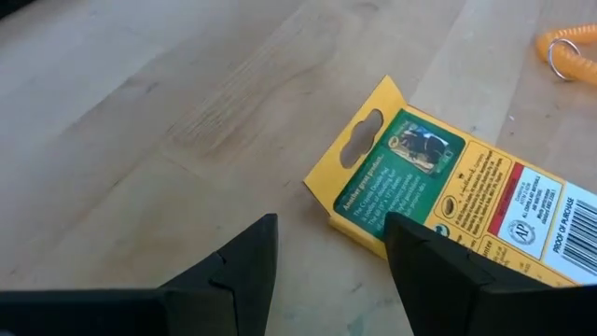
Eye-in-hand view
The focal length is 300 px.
Check whether point column 234, row 162 lies at a greater depth than point column 218, row 59. Write 1 for yes and 0 for no.

0

What distance separates point column 229, row 265 from the camera?

Around 6.8 centimetres.

Camera-to-point column 534, row 67 range?

Around 17.8 centimetres.

Compute the depth of point column 419, row 127 in camera coordinates.

Around 14.3 centimetres.

Which is the more faraway one, point column 196, row 228 or point column 118, row 119?

Point column 118, row 119.

